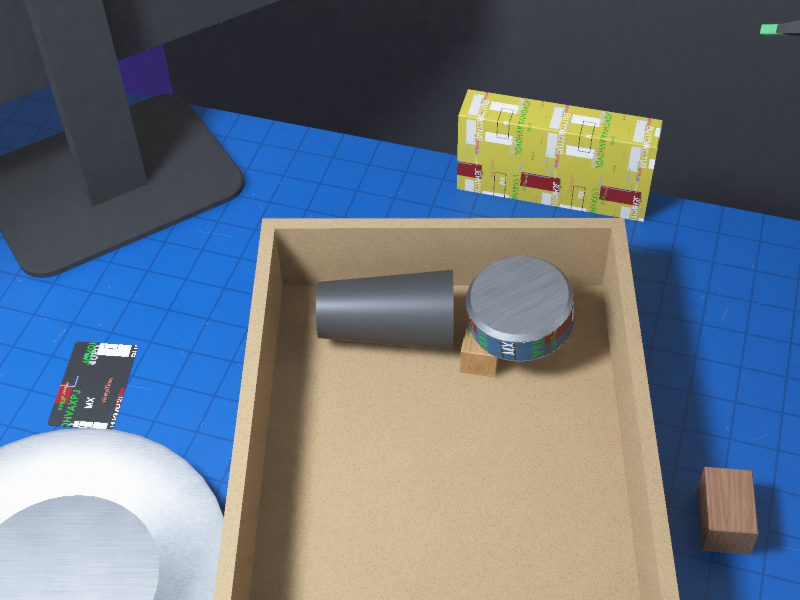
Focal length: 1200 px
| the point at (162, 447) depth value | 92.2 cm |
| the card at pixel (93, 385) depth (from camera) | 98.3 cm |
| the box at pixel (556, 154) depth (from camera) | 105.9 cm |
| the can at pixel (520, 308) depth (from camera) | 93.6 cm |
| the point at (383, 391) depth value | 97.0 cm |
| depth of the block at pixel (727, 510) | 86.0 cm |
